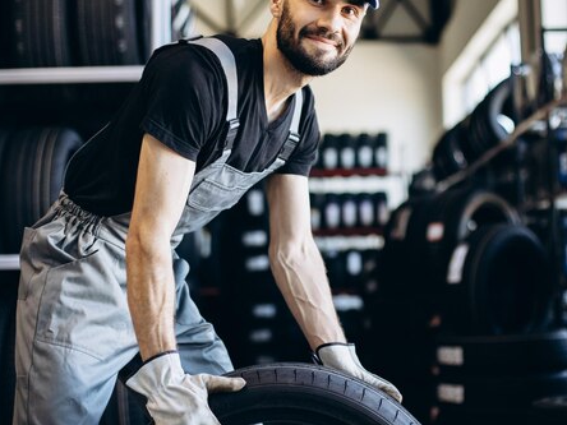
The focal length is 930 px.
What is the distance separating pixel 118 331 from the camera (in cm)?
217

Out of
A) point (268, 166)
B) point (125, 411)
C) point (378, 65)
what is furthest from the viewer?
point (378, 65)

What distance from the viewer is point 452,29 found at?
40.1ft

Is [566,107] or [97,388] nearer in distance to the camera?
[97,388]

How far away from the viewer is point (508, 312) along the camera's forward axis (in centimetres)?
503

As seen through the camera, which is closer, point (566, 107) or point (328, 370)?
point (328, 370)

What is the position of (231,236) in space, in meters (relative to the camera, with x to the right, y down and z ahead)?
(-0.49, 0.23, 8.86)

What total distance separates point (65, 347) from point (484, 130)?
18.9 feet

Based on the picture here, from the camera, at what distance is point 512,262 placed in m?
4.98

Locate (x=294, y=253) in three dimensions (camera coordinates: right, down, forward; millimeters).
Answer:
(27, 101, 2318)

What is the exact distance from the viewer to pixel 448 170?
8.88 meters

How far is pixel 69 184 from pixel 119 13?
4.35 feet

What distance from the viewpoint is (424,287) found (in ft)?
19.3

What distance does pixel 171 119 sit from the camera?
6.16 ft

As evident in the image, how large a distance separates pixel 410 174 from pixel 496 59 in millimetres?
1745

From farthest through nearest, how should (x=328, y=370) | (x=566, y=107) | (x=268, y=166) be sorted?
(x=566, y=107) → (x=268, y=166) → (x=328, y=370)

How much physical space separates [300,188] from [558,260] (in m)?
3.38

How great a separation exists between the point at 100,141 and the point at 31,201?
4.16 feet

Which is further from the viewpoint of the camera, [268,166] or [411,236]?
[411,236]

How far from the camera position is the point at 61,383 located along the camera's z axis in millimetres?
2070

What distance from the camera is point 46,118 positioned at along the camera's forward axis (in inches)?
152

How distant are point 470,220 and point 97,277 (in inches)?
162

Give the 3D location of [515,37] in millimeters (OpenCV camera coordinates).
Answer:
(2434, -1838, 9702)
